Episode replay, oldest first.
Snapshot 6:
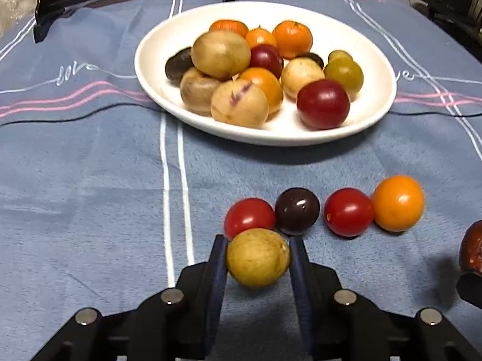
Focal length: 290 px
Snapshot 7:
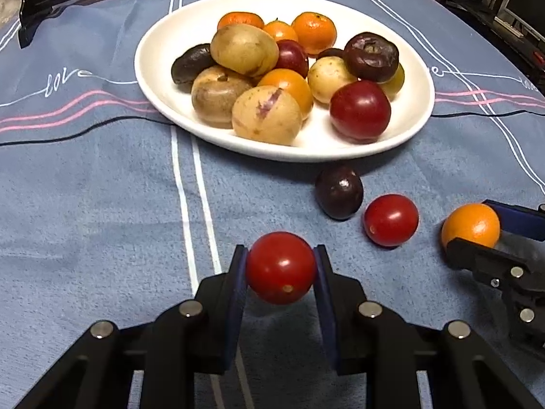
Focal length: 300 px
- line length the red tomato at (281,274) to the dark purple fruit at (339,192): 75 mm
